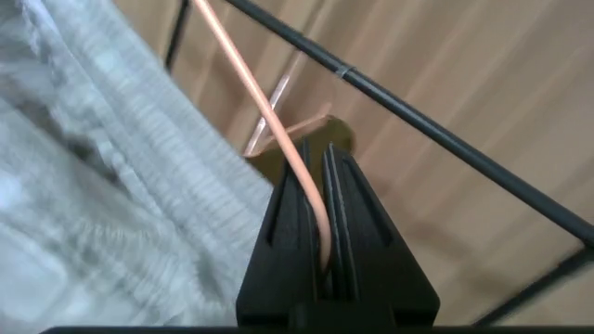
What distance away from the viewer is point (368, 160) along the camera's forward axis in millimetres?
682

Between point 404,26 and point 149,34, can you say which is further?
point 149,34

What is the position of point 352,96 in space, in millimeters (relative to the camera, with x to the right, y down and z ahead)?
(117, -145, 626)

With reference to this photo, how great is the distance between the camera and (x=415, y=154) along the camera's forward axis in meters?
0.63

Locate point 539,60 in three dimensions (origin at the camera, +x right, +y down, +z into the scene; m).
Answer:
(0.407, -0.177, 0.498)

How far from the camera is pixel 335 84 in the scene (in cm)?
62.9

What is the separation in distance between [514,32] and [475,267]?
499 millimetres

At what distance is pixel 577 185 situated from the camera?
547 mm

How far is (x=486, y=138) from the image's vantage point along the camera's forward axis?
0.57m

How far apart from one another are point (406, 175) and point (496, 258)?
0.27m

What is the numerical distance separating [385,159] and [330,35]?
28.1 cm

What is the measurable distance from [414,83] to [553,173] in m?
0.31

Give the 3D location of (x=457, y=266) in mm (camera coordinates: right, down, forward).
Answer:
(381, 235, 708)

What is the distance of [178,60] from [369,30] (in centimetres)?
46.2

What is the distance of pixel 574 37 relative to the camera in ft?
1.55

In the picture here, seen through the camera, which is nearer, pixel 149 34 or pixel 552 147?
pixel 552 147

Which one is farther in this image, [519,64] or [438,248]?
[438,248]

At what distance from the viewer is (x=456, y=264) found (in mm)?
707

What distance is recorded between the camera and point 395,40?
0.55m

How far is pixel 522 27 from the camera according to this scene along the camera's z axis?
1.603 feet

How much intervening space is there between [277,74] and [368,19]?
0.21 metres
